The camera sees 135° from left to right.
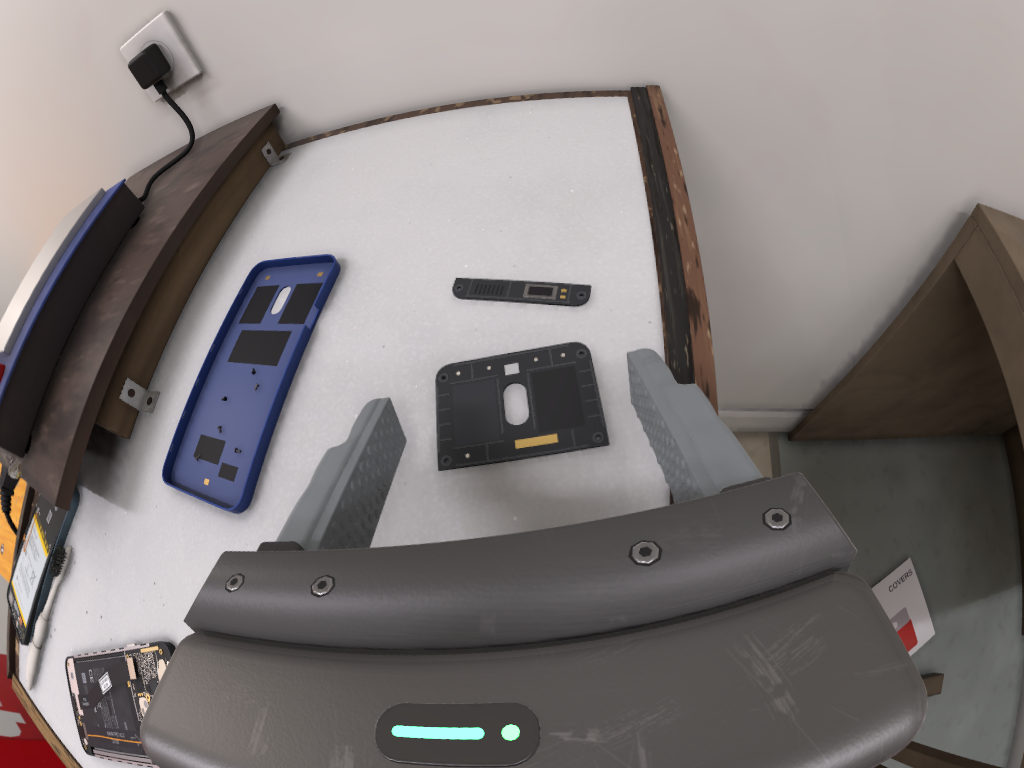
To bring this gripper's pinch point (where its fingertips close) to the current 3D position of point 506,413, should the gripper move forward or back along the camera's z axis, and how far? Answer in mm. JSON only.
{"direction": "forward", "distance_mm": 29}

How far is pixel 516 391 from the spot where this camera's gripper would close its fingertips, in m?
0.03

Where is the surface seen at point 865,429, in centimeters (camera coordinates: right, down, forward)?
(79.9, 10.3, 75.3)

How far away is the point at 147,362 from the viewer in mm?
236

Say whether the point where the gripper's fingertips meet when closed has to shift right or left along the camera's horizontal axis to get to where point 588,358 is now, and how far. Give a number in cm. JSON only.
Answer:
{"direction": "right", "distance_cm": 3.3}

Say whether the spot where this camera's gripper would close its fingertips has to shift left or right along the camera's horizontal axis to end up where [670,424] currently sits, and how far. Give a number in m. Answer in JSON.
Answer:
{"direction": "right", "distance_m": 0.040}

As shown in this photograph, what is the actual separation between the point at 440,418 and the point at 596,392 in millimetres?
67

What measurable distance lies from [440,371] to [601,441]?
0.08 m

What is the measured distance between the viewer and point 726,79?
0.27m

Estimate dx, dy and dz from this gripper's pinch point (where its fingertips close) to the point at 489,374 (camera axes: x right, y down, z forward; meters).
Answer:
(-0.009, -0.009, 0.037)

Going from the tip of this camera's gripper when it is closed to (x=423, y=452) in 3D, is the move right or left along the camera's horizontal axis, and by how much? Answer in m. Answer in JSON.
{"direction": "left", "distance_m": 0.037}

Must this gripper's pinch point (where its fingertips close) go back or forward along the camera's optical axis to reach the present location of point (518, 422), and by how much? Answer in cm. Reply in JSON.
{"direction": "forward", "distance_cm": 2.6}

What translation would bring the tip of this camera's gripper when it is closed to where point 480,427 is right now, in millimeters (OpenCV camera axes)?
(-13, 13, 27)

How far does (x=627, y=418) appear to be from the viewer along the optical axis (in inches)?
6.74

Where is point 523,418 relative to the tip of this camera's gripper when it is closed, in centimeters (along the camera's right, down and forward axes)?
(0.5, 0.9, 2.7)

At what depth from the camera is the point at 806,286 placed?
47.1 cm

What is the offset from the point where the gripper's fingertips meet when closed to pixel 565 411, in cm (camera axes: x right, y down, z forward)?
(2.2, 0.6, 2.3)

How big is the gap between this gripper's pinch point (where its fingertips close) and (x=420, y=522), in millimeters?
64

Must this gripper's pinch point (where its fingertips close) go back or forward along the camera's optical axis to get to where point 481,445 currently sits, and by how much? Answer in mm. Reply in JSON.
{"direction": "forward", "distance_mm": 23}

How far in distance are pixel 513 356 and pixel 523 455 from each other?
0.05 meters
